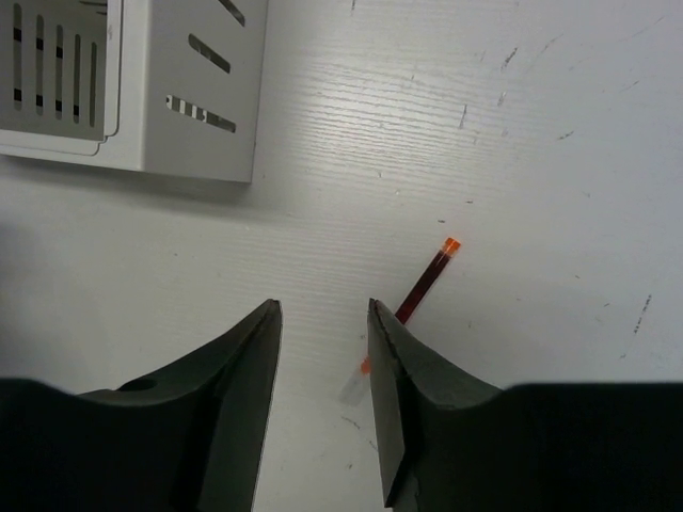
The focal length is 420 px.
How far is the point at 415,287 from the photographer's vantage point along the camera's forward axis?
0.287 meters

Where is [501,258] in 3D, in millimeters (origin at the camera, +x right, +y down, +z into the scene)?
(105, -2, 277)

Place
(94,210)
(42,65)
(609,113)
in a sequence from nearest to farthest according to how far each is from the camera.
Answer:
(42,65) → (609,113) → (94,210)

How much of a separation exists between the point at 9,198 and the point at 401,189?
0.312m

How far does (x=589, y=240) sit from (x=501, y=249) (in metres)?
0.055

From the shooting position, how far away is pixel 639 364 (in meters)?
0.272

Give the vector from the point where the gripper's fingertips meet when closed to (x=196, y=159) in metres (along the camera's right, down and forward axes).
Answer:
(-0.070, -0.071, 0.069)

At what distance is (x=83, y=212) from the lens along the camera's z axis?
0.323 metres

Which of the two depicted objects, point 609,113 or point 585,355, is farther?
point 585,355

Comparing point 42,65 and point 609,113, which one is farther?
point 609,113

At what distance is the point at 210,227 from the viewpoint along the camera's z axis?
1.009 feet

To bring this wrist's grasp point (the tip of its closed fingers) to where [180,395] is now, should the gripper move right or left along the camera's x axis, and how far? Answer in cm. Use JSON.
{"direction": "left", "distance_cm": 1.9}

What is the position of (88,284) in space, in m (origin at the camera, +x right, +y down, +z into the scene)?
(-0.203, 0.018, 0.332)

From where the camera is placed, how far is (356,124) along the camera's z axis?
280 mm

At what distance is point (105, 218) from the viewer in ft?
1.052

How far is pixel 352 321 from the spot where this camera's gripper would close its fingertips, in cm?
15.3

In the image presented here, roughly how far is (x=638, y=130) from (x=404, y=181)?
0.475 ft

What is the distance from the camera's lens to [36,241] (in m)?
0.334

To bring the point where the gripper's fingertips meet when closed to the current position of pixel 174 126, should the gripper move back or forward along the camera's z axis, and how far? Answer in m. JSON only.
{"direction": "forward", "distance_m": 0.046}

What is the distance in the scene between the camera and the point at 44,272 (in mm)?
337

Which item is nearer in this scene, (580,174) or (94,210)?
(580,174)

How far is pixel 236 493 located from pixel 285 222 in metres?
0.225

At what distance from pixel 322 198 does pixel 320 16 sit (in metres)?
0.120

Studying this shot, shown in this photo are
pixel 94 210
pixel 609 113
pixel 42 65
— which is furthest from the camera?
pixel 94 210

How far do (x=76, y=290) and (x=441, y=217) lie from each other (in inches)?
11.46

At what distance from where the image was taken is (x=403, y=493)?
0.251ft

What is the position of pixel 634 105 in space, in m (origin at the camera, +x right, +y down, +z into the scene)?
(0.178, -0.096, 0.251)
